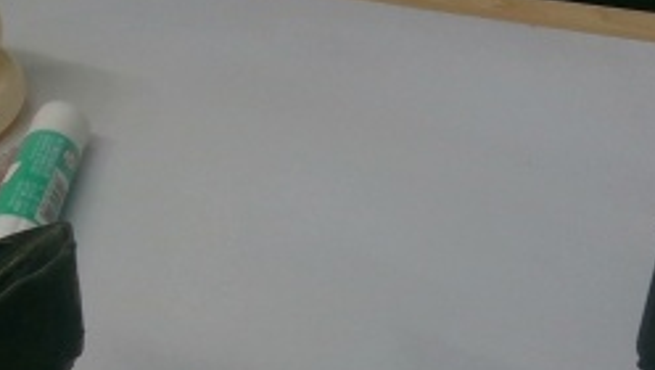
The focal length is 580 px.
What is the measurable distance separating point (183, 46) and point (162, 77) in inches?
1.64

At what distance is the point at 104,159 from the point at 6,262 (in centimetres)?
21.8

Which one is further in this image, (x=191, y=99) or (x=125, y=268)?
(x=191, y=99)

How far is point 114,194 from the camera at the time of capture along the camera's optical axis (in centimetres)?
25.3

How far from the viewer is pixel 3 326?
0.063 m

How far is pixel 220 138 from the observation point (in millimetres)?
284

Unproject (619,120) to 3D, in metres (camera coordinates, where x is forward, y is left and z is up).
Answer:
(0.288, -0.142, 0.031)

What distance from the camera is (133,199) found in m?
0.250

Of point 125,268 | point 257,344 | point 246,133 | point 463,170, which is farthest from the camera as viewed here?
point 246,133

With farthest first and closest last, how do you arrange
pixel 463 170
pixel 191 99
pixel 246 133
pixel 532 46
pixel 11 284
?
pixel 532 46, pixel 191 99, pixel 246 133, pixel 463 170, pixel 11 284

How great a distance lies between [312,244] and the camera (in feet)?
0.743

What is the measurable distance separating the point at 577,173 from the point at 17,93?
27.4 centimetres

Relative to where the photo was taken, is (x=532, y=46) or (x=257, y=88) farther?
(x=532, y=46)

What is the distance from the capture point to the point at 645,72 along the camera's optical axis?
0.324m

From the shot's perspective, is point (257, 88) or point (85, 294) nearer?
point (85, 294)

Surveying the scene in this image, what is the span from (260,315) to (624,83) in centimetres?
23.7

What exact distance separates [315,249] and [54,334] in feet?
0.506

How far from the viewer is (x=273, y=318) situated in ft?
0.651

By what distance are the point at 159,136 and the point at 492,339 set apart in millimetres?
187

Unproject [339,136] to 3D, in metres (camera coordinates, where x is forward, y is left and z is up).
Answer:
(0.284, -0.005, 0.024)

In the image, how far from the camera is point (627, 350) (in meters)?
0.187

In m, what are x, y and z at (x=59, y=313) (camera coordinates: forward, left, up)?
(0.074, 0.036, -0.017)

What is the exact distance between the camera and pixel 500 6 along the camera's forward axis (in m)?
0.450
